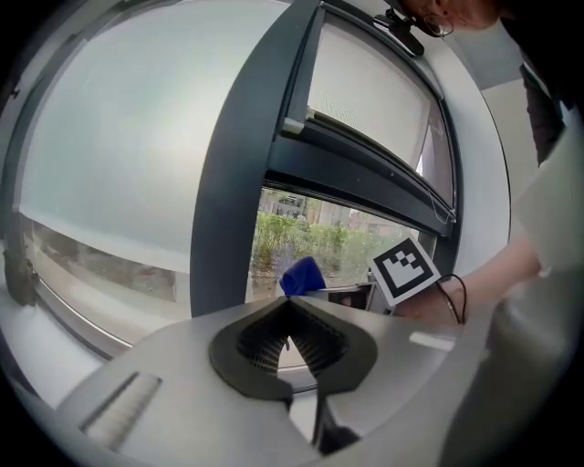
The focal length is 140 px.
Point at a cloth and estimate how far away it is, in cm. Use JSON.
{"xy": [301, 275], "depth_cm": 21.4}
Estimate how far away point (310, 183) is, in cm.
23.9
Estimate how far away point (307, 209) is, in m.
0.350
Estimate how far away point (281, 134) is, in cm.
19.8
